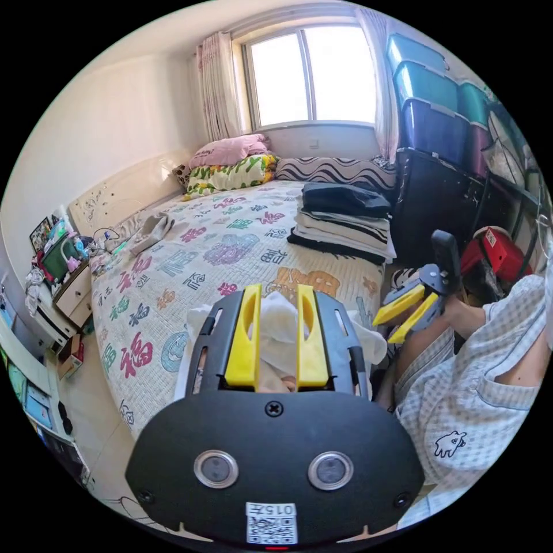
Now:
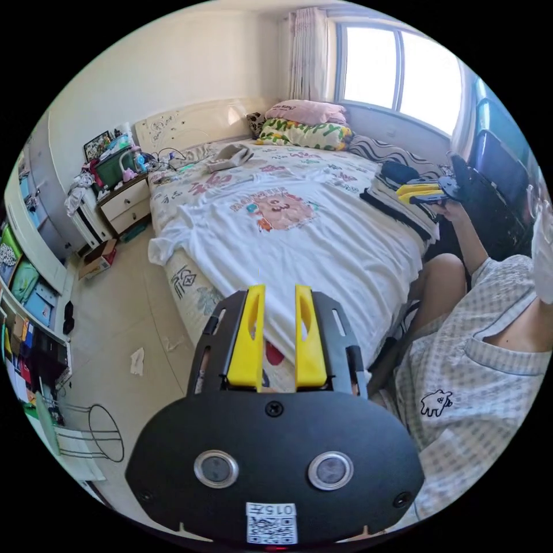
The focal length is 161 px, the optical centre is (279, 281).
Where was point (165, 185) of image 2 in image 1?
[100, 277]
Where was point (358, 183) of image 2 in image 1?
[286, 220]
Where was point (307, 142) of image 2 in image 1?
[232, 184]
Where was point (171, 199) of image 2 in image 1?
[104, 300]
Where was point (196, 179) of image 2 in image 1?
[124, 266]
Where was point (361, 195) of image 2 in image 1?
[289, 239]
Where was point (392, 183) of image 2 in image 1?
[320, 214]
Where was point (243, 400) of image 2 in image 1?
on the gripper
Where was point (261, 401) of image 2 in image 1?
on the gripper
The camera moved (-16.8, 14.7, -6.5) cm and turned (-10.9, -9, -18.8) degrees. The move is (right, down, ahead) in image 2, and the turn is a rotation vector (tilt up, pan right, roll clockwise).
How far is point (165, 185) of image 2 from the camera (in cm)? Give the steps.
Match in image 1: (100, 277)
Lens distortion: too large to triangulate
Depth ≈ 79.7 cm
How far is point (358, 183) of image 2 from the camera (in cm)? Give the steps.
Match in image 1: (286, 220)
Lens distortion: too large to triangulate
Depth ≈ 68.2 cm
